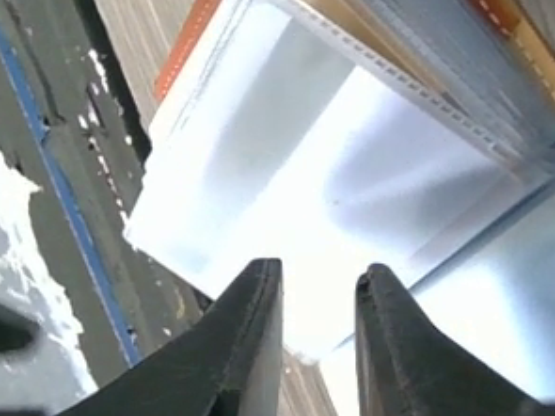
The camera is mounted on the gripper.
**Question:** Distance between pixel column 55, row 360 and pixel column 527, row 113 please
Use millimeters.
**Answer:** 296 mm

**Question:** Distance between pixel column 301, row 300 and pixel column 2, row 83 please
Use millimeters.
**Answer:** 187 mm

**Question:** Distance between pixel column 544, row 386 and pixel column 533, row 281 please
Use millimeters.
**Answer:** 19 mm

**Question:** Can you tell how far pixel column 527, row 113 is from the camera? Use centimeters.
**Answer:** 13.3 cm

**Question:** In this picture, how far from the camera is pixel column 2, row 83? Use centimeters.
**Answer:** 31.6 cm

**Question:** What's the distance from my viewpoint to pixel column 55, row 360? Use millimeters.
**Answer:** 379 mm

